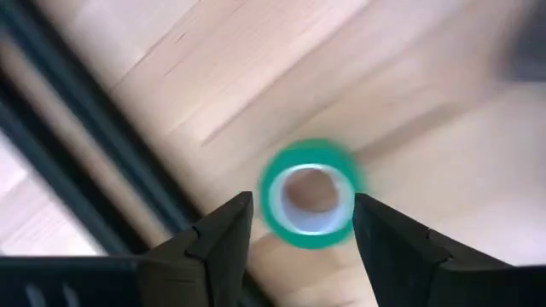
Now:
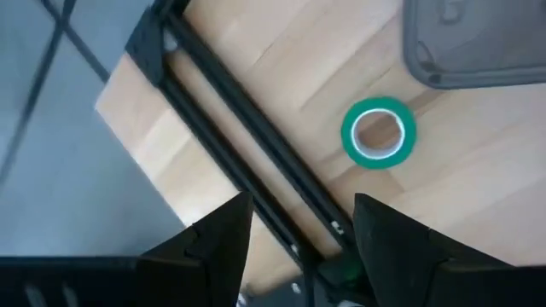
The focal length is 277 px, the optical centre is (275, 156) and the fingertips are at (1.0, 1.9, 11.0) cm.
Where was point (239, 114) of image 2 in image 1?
[103, 143]
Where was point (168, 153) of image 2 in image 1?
out of view
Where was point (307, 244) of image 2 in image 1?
out of view
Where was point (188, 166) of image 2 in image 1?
[22, 216]
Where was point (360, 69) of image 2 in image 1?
[292, 97]
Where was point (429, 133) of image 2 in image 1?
[387, 197]
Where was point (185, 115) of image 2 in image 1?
[14, 138]
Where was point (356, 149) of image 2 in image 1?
[280, 218]
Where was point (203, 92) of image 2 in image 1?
[49, 106]
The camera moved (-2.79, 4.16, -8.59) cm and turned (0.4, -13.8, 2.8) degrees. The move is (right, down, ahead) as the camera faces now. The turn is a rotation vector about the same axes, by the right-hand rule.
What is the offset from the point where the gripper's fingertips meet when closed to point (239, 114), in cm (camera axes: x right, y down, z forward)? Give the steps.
In image 1: (103, 143)
Lens distortion: small
With the camera's turn undone = (103, 143) rotated by (-0.4, 13.8, -2.8) degrees = (184, 152)
Shift in x = 184 − 239 = -55 px
Pixels from centre = 184 − 275 = -91 px
Depth = (focal length × move right − pixels from centre × move ahead) / shift = (277 × (-2.79) − (-91) × (-8.59)) / (-55) = (-772.83 − 781.69) / (-55) = -1554.52 / (-55) = 28.3 cm
Right of the camera = (x − centre x) × depth / focal length = (239 − 275) × 28.3 / 277 = -3.7 cm
Down from the camera = (y − centre y) × depth / focal length = (114 − 156) × 28.3 / 277 = -4.3 cm
Offset = (right, down, depth) − fingertips = (-3.7, -4.3, 28.3) − (1.0, 1.9, 11.0) = (-4.7, -6.2, 17.3) cm
Would the fingertips close on that exact spot? no
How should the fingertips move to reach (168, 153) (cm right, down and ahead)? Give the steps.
In image 1: out of view, so can't triangulate
Estimated depth ≈ 33.0 cm
Right of the camera = (x − centre x) × depth / focal length = (168 − 275) × 33.0 / 277 = -12.7 cm
Down from the camera = (y − centre y) × depth / focal length = (153 − 156) × 33.0 / 277 = -0.4 cm
Offset = (right, down, depth) − fingertips = (-12.7, -0.4, 33.0) − (1.0, 1.9, 11.0) = (-13.7, -2.3, 22.0) cm
Would the fingertips close on that exact spot? no
